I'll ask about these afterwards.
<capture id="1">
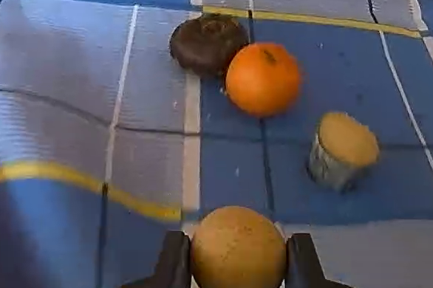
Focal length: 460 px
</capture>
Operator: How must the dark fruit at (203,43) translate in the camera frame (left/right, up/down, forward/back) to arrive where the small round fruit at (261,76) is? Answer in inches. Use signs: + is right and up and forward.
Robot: (+1.2, -0.8, -0.9)
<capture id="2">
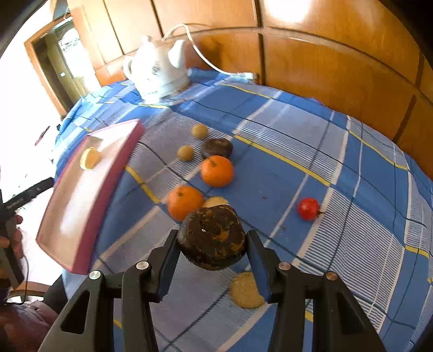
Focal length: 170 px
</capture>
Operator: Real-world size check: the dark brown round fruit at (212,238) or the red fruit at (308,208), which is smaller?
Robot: red fruit
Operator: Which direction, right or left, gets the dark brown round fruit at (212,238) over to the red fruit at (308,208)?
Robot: right
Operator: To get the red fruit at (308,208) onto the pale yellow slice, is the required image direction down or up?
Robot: down
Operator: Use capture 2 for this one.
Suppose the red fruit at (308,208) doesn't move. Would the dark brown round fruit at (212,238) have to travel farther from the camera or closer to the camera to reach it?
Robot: farther
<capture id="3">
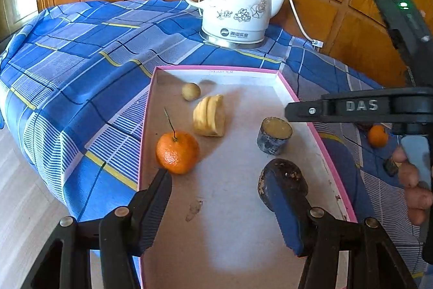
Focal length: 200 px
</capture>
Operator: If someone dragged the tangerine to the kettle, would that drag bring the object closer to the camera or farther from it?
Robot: farther
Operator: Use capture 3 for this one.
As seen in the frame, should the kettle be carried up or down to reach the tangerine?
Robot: down
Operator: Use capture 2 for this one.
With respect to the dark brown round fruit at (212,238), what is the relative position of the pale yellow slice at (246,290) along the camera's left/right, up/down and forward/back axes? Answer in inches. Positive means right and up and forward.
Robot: (+1.1, -2.1, +0.7)
